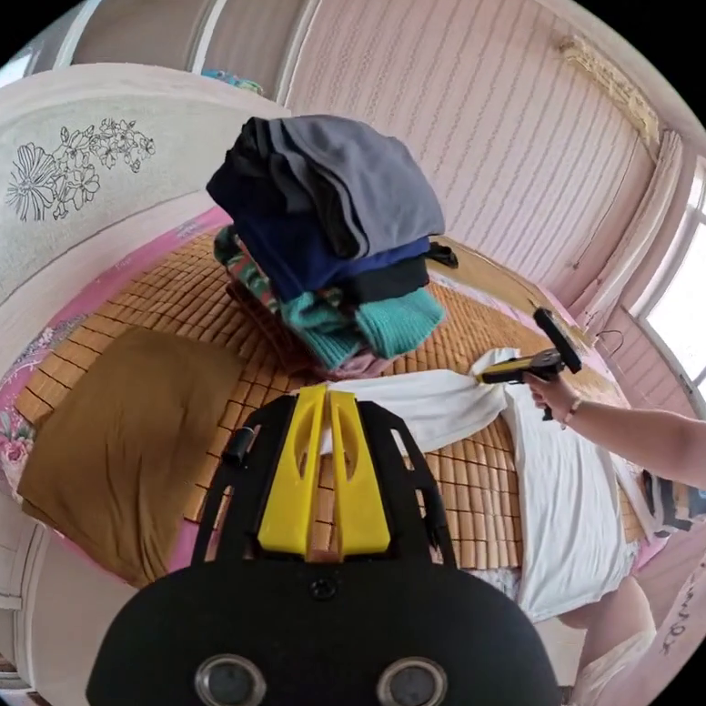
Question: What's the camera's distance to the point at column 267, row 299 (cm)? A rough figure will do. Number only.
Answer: 33

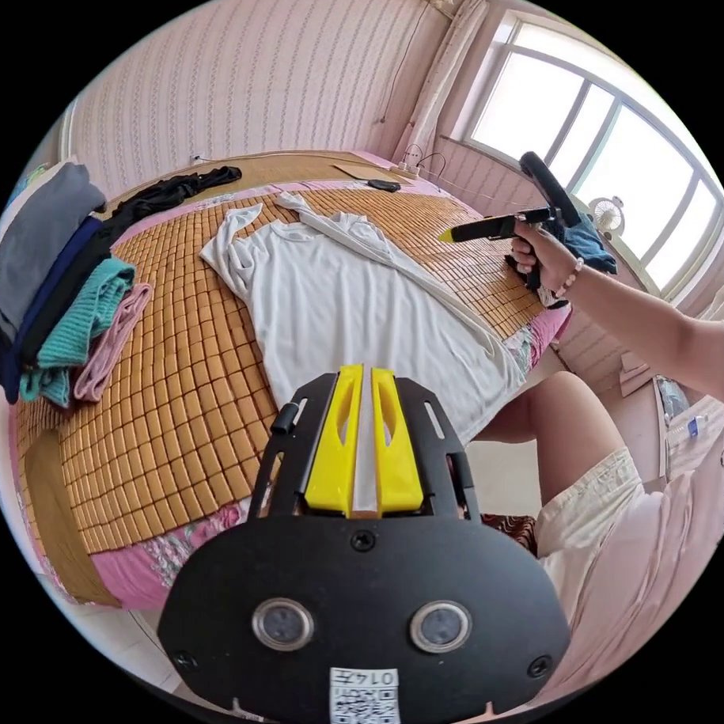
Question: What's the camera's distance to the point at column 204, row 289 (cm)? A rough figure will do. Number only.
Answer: 35

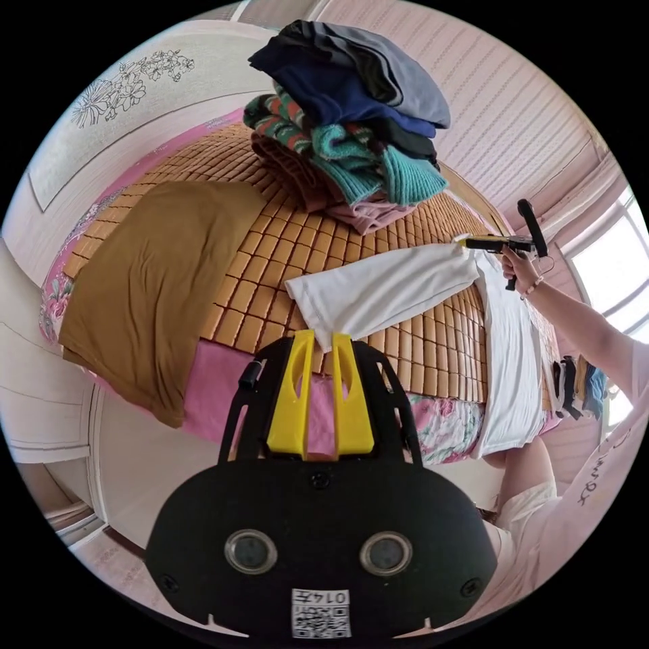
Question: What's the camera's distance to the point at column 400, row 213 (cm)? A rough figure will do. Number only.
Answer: 33

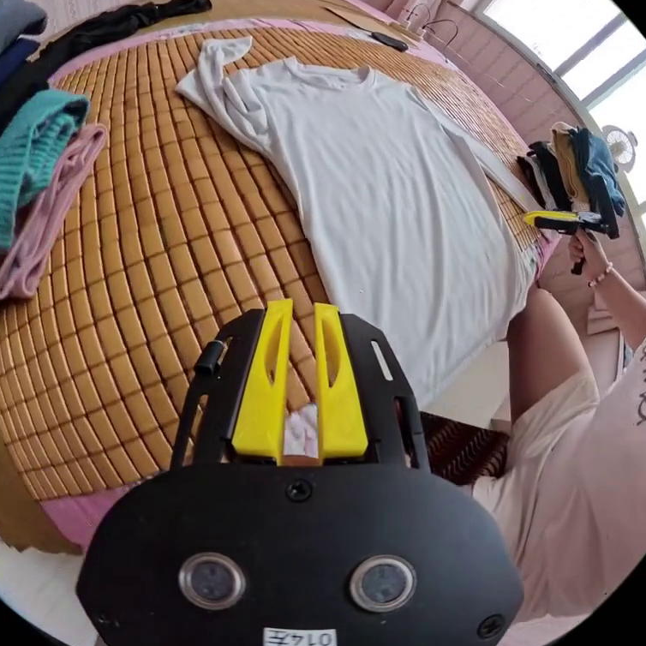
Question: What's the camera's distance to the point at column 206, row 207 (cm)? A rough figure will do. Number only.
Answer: 22

